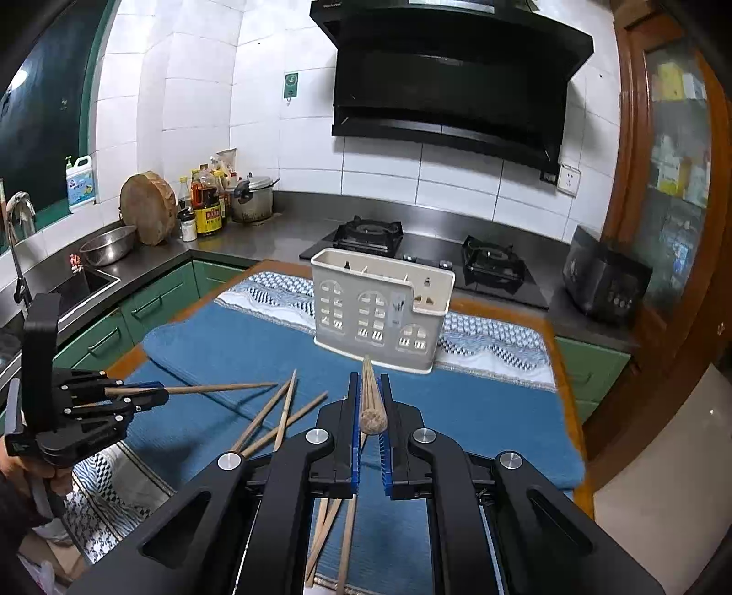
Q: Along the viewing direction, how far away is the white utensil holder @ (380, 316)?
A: 380 mm
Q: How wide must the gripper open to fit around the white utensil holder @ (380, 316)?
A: 189 mm
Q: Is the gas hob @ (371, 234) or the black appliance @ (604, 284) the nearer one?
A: the black appliance
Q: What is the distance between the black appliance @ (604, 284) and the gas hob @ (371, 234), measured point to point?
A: 763 mm
